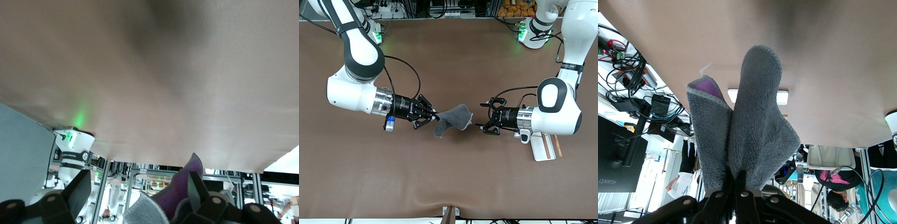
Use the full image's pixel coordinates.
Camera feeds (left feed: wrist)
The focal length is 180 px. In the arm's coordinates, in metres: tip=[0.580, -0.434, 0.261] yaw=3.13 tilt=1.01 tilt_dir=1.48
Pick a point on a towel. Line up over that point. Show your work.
Towel: at (177, 193)
Where the gripper would land: (162, 7)
Error right in the picture: about 0.043 m
Error up in the picture: about -0.063 m
Picture right, in the arm's axes = (cos(yaw), sin(yaw)) = (cos(3.13), sin(3.13)) = (-1.000, 0.012)
Picture up, in the arm's axes = (-sin(yaw), cos(yaw)) = (-0.012, -1.000)
Move = error right * picture right + error up * picture up = 0.043 * (-1.000, 0.012) + (-0.063) * (-0.012, -1.000) = (-0.042, 0.064) m
Target = tip + move = (0.580, -0.434) + (-0.042, 0.064) = (0.538, -0.370) m
Distance to move = sqrt((-0.042)^2 + 0.064^2) = 0.077 m
Already lined up (within 0.02 m)? 0.077 >= 0.02, so no
